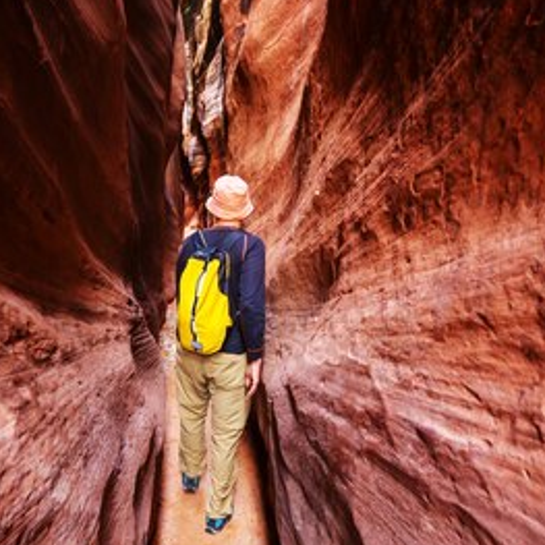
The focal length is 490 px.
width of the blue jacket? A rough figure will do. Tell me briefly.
Best guess: 0.4 m.
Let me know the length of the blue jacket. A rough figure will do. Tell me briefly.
0.7 m end to end.
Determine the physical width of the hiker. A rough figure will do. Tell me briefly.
Around 0.4 m across.
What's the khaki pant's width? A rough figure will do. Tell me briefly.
Something like 0.4 m.
